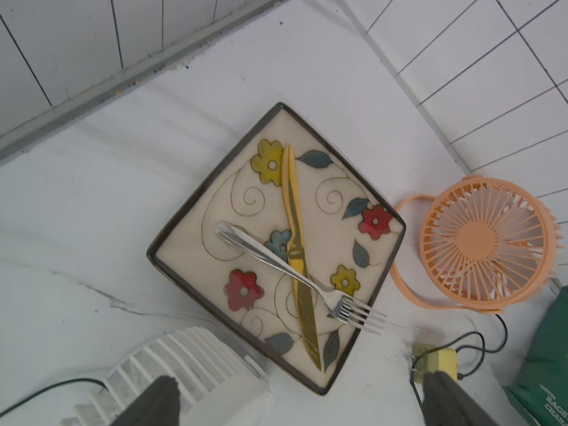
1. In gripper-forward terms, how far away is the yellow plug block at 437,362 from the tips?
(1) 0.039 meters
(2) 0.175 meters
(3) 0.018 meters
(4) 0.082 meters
(2) 0.175 meters
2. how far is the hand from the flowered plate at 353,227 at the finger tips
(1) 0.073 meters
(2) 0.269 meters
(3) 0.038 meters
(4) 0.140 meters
(2) 0.269 meters
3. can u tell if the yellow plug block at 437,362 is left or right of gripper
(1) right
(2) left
(1) right
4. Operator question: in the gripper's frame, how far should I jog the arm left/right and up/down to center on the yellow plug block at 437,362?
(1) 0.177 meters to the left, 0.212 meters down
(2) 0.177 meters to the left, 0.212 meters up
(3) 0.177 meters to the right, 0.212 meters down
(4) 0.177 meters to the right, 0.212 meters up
(3) 0.177 meters to the right, 0.212 meters down
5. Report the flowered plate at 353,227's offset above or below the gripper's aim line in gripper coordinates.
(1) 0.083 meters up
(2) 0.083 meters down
(2) 0.083 meters down
